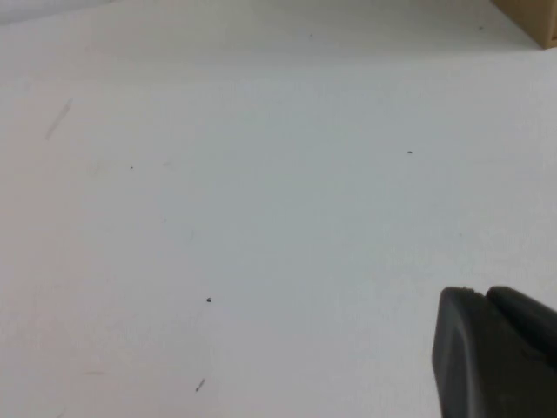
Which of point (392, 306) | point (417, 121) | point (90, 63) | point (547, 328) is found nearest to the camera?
point (547, 328)

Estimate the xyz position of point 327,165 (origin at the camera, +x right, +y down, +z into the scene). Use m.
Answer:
(0.035, -0.032, 0.336)

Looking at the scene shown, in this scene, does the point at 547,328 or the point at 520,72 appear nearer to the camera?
the point at 547,328

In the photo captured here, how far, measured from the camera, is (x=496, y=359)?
8.3cm

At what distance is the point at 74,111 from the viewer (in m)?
0.440

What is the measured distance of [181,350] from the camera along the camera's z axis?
265mm

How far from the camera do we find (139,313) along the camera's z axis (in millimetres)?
285

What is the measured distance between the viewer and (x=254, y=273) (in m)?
0.288

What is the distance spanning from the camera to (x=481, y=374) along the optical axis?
3.10 inches

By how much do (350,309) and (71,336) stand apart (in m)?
0.148

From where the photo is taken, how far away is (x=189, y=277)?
0.296 m

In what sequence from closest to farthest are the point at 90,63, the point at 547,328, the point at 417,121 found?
the point at 547,328, the point at 417,121, the point at 90,63

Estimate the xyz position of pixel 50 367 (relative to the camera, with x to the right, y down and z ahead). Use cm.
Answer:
(-11.4, 7.8, 27.3)

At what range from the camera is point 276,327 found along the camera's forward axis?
0.263 metres

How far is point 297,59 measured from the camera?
429 mm

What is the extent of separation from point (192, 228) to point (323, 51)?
0.654 feet

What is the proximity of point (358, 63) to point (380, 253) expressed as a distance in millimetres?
188

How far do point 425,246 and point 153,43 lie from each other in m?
0.342

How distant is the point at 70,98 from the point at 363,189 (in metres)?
0.279

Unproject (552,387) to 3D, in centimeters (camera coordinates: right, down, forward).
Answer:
(3.9, 2.4, 7.5)

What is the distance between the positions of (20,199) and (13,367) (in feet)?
0.442

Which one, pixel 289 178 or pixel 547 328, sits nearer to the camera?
pixel 547 328

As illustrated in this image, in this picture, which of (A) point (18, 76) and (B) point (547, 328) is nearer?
(B) point (547, 328)
